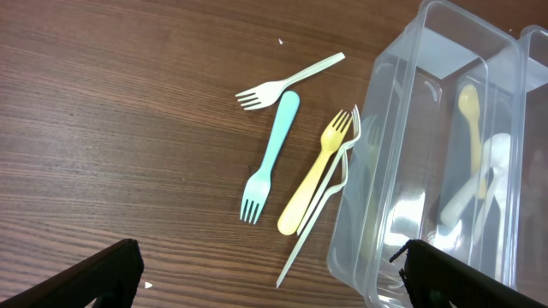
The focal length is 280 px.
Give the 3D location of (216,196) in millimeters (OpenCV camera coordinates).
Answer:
(-59, 43, 286)

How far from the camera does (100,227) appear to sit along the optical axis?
254 mm

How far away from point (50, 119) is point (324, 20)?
333 millimetres

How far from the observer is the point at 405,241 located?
0.329 m

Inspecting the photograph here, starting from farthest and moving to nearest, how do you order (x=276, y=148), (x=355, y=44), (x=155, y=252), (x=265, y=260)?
(x=355, y=44)
(x=276, y=148)
(x=265, y=260)
(x=155, y=252)

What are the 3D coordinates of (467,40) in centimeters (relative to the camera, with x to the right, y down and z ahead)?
(23.0, -13.6, 32.7)

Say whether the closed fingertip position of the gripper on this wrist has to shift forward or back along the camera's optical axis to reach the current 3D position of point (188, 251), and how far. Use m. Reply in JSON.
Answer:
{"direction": "forward", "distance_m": 0.173}

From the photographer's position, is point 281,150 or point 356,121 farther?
point 356,121

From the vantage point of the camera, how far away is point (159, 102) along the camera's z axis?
29.2cm

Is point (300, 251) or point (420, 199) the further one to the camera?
point (420, 199)

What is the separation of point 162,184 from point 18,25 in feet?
0.696

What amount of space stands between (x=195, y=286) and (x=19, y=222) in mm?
163

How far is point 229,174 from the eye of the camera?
294 mm

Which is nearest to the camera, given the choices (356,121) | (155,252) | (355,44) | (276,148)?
(155,252)

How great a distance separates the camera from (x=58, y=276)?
0.067m

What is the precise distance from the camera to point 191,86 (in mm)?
304

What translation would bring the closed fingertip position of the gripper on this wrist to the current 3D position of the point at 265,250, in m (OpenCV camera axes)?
(-0.008, 0.065, 0.191)

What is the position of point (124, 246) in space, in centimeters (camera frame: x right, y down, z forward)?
(-4.7, 2.9, 8.7)

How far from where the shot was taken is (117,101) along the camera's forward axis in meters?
0.281

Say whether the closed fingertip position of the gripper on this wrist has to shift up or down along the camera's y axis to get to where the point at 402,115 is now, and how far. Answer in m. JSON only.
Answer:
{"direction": "up", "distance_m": 0.070}

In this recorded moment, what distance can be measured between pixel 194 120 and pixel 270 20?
161 mm

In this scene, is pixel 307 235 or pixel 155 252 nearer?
pixel 155 252

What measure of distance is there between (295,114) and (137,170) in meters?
0.181

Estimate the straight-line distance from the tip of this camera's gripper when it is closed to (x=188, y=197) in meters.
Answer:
0.202

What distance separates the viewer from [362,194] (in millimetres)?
305

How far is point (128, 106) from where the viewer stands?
28.3cm

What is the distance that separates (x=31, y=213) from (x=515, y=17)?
73.2 cm
